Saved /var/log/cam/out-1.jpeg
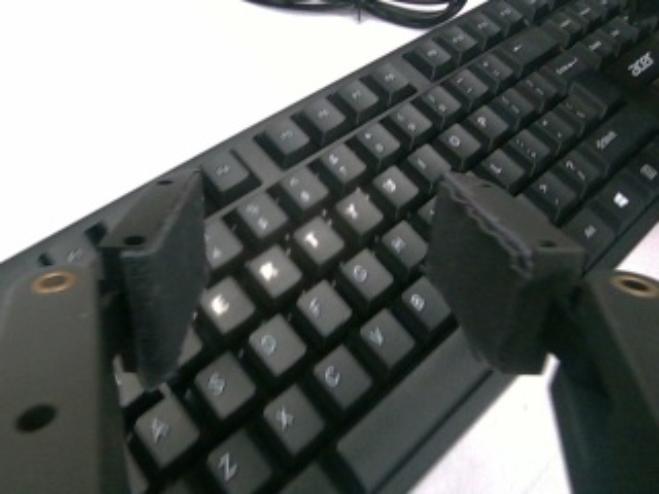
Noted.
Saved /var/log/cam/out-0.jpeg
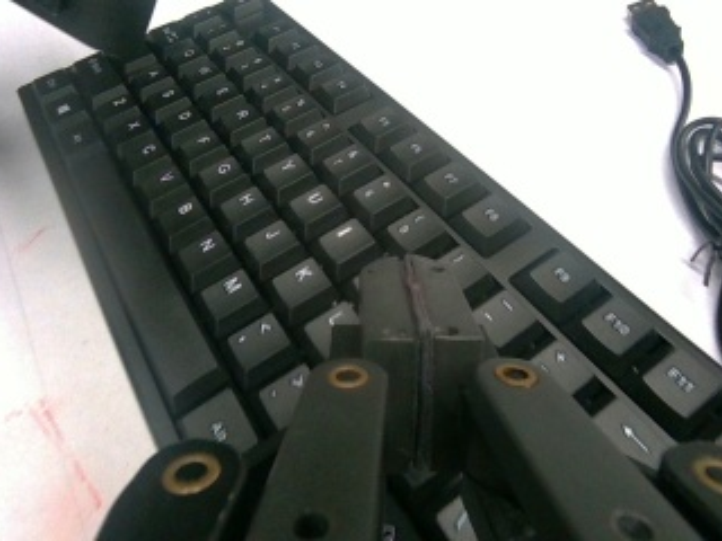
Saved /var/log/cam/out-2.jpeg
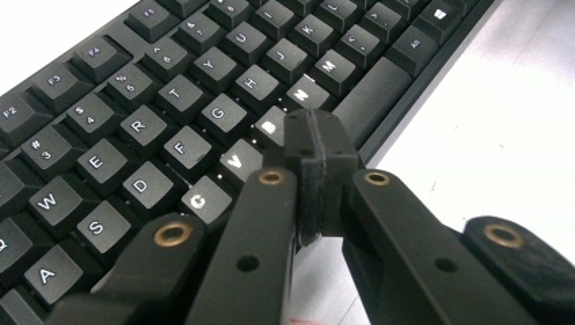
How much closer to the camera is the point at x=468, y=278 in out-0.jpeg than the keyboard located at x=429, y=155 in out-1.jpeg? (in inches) 1.5
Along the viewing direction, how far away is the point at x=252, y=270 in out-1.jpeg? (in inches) 5.5
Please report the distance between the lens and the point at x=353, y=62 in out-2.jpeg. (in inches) 5.1
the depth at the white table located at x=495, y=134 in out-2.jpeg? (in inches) 5.4
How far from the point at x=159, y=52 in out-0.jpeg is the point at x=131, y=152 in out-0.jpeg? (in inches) 2.7
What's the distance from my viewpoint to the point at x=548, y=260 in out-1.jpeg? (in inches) 3.1
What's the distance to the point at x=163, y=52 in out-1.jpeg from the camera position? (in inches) 8.2
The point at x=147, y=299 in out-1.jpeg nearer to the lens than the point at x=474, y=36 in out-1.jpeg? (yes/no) yes
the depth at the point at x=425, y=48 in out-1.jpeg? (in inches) 8.1
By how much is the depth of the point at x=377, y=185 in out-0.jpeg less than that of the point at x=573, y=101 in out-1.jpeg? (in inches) 1.8
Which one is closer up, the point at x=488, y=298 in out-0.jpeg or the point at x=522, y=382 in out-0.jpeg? point at x=522, y=382 in out-0.jpeg
